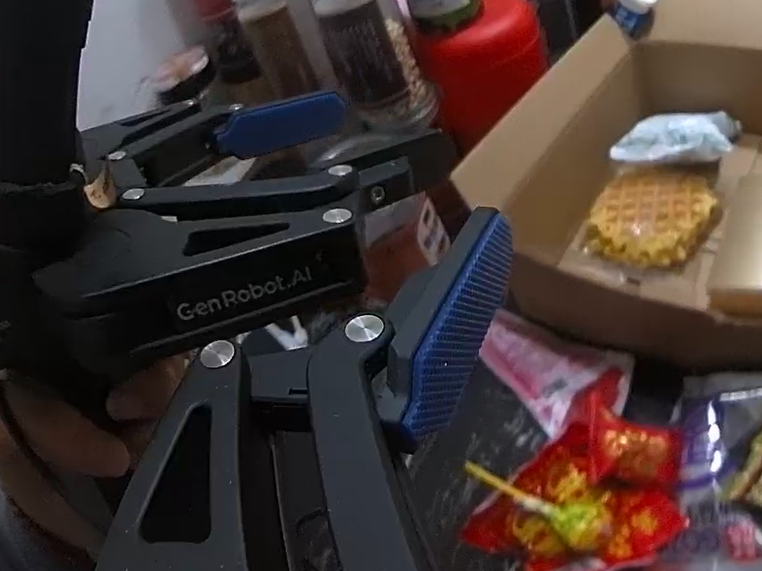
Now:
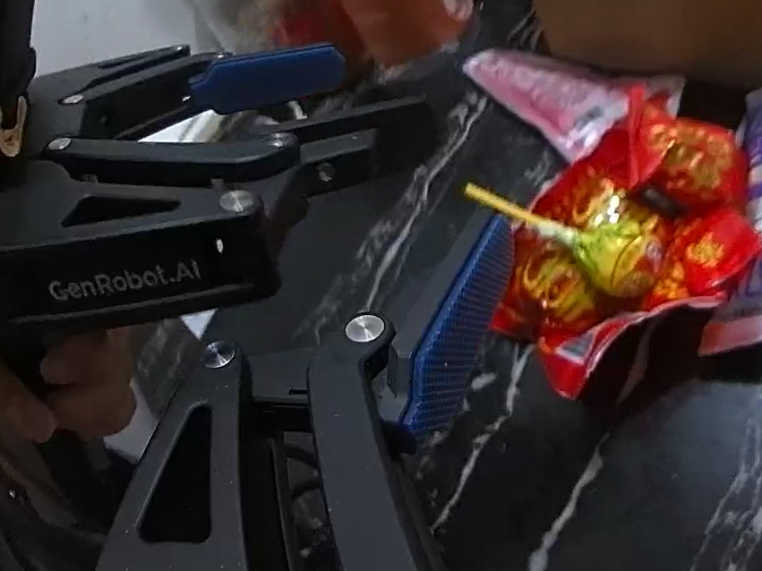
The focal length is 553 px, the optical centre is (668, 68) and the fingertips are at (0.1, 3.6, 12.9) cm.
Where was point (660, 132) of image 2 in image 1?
[612, 438]
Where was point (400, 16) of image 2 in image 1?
[385, 274]
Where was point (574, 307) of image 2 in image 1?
[550, 550]
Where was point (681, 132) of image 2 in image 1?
[629, 438]
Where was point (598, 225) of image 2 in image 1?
[566, 500]
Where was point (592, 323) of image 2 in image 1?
[564, 561]
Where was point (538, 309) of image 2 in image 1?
[523, 546]
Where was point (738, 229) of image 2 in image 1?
[668, 511]
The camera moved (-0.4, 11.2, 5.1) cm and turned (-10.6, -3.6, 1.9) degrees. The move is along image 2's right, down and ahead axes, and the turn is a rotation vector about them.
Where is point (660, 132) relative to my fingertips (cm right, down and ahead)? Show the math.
Match in image 1: (612, 438)
Lens distortion: too large to triangulate
Depth ≈ 20.2 cm
Right of the camera = (x − centre x) × depth ÷ focal length = (660 − 668) × 20.2 ÷ 553 = -0.3 cm
Down from the camera = (y − centre y) × depth ÷ focal length = (132 − 68) × 20.2 ÷ 553 = 2.3 cm
From the fingertips = (right, down, depth) − fingertips = (-0.3, 2.3, 20.2) − (0.1, 3.6, 12.9) = (-0.4, -1.3, 7.3) cm
Is that point where the fingertips would close? no
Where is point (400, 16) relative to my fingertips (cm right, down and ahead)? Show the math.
Match in image 1: (385, 274)
Lens distortion: too large to triangulate
Depth ≈ 30.5 cm
Right of the camera ≈ -16.2 cm
Down from the camera ≈ -3.1 cm
From the fingertips = (right, down, depth) − fingertips = (-16.2, -3.1, 30.5) − (0.1, 3.6, 12.9) = (-16.3, -6.7, 17.6) cm
Is that point where the fingertips would close? no
